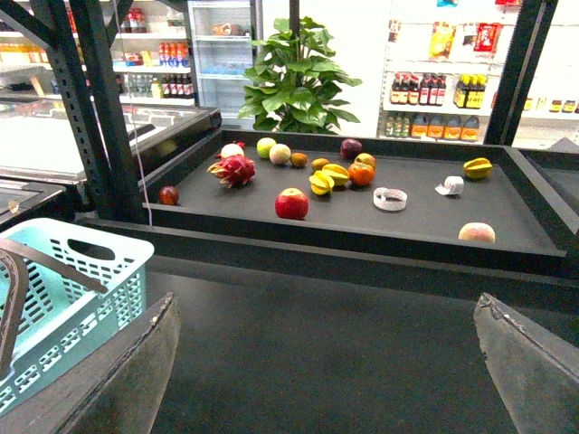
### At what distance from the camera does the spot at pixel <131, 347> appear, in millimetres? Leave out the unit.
76

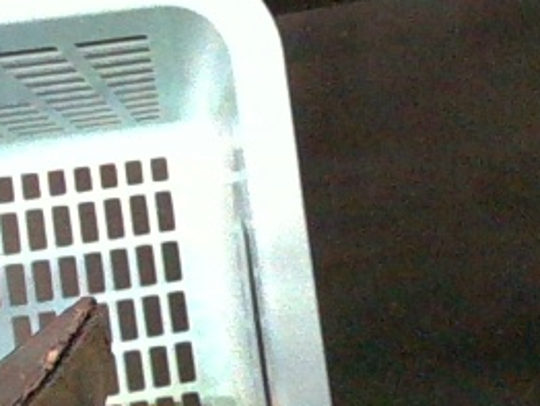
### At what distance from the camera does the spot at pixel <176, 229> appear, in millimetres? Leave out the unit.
460

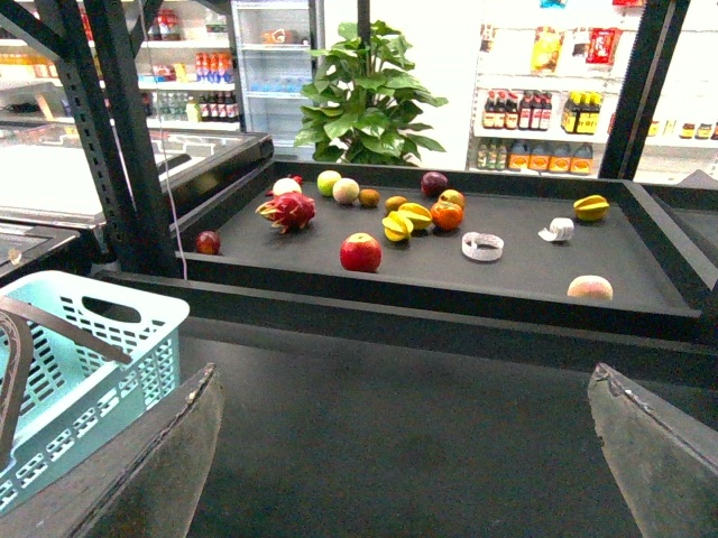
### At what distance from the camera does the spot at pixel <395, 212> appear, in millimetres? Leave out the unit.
1184

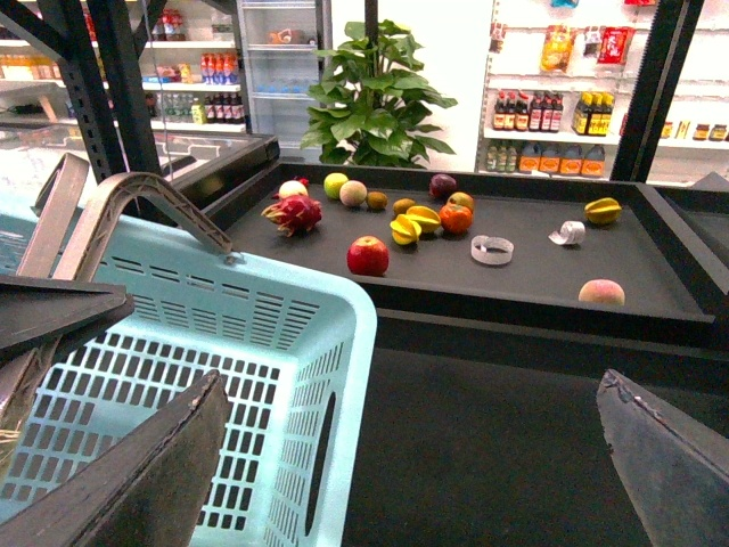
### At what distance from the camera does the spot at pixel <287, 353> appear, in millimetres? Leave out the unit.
517

